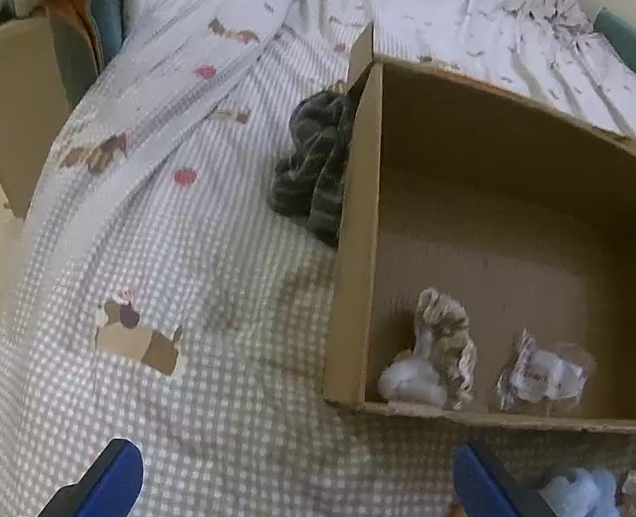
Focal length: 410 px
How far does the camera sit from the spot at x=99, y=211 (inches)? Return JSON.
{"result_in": 12.5}
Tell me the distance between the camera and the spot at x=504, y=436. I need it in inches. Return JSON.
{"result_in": 8.9}
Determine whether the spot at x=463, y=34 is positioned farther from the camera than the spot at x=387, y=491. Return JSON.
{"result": true}
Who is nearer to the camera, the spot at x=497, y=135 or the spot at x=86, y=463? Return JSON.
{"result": "spot at x=86, y=463"}
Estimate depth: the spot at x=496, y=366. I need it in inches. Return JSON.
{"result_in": 10.5}
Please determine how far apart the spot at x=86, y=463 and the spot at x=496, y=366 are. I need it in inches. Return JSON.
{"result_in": 10.9}
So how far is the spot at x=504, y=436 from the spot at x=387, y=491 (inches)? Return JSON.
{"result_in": 3.4}
